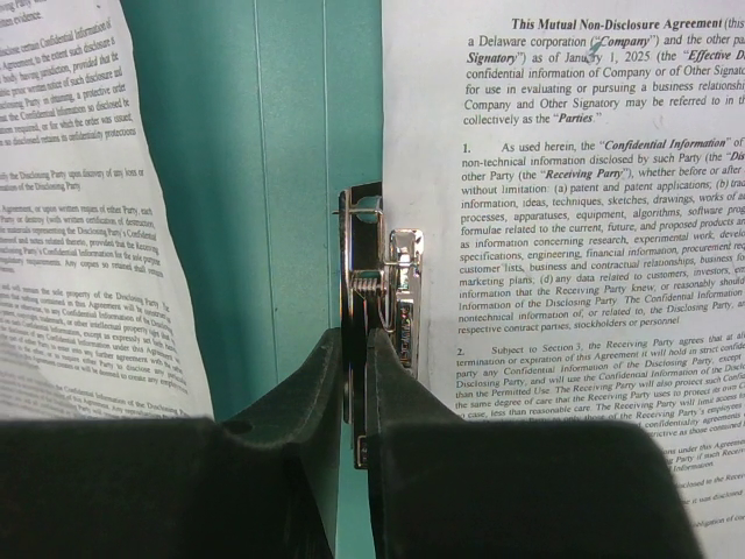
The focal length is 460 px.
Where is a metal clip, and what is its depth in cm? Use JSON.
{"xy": [381, 273], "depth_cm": 14.4}
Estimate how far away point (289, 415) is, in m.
0.082
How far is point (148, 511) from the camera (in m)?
0.032
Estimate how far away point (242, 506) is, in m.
0.049
